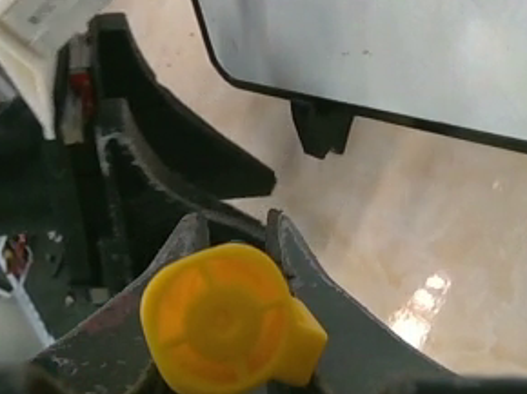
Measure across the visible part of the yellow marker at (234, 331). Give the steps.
True size ≈ 1.6 cm
Opposite edges: (220, 245), (244, 390)
Size in the image = sqrt((244 - 220)^2 + (390 - 245)^2) = 147 px
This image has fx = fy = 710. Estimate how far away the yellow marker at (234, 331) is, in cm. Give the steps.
Depth = focal length * true size / size in the image = 710 * 1.6 / 147 = 7.7 cm
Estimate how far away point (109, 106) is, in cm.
26.9
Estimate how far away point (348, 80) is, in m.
0.318
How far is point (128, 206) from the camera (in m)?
0.275
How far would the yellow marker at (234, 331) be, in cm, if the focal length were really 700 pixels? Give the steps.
Depth = focal length * true size / size in the image = 700 * 1.6 / 147 = 7.6 cm
